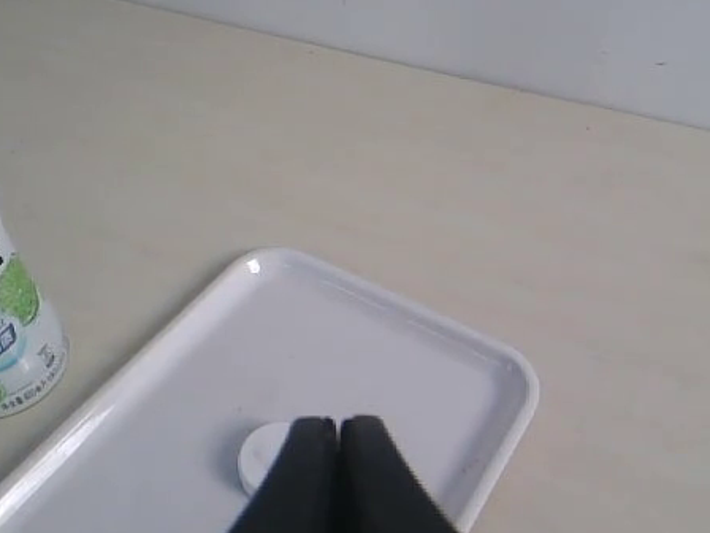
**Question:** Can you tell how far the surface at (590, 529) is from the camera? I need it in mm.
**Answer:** about 365mm

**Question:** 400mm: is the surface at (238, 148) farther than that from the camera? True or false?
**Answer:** true

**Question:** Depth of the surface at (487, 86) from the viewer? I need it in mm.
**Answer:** about 632mm

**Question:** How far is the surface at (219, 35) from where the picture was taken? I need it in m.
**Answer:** about 0.696m

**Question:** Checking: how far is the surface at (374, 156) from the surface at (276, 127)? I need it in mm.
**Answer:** about 83mm

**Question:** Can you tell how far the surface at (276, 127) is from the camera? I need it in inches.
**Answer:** about 23.4in

